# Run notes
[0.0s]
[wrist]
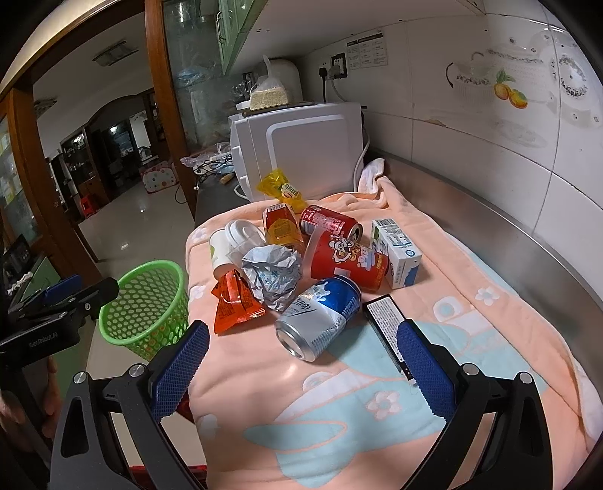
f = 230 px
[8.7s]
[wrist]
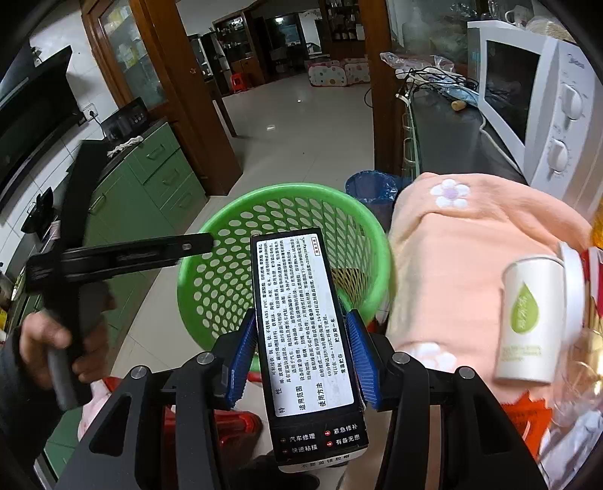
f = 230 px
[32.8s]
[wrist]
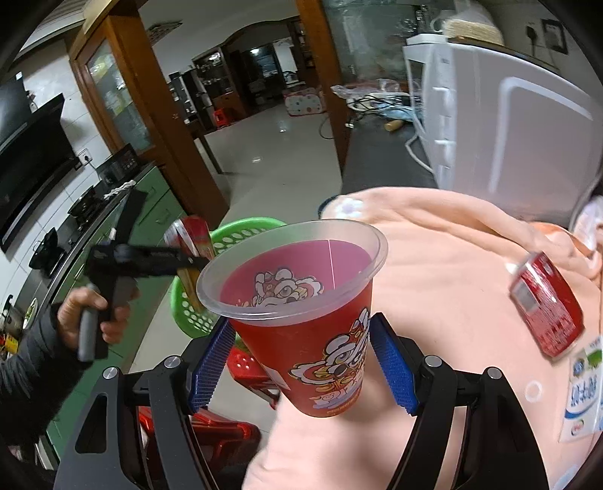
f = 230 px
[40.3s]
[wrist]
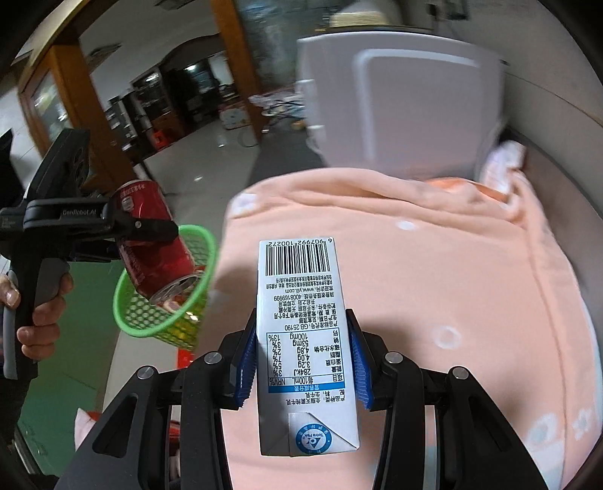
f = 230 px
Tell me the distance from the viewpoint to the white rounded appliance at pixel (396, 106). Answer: 23.4 cm
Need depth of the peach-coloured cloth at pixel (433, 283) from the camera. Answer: 22.6 cm
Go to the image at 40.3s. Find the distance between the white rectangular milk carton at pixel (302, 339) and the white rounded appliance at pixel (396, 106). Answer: 29.5 cm
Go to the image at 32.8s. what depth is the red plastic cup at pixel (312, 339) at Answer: 8.3 cm
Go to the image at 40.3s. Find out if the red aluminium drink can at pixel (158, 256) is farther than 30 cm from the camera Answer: No
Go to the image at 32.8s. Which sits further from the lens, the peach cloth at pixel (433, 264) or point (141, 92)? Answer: Point (141, 92)
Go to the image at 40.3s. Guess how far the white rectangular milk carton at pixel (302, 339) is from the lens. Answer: 9.5 cm
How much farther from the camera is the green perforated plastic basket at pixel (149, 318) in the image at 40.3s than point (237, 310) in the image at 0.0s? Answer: 14.2 cm
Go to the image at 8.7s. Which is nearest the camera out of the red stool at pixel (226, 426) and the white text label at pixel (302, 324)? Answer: The white text label
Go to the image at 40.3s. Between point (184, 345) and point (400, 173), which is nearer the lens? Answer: Point (400, 173)
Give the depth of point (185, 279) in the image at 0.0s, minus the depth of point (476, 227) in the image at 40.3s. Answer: 24.4 cm
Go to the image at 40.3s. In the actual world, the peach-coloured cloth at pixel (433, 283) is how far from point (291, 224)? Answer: 20.5 cm
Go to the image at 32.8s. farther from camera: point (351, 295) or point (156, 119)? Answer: Point (156, 119)
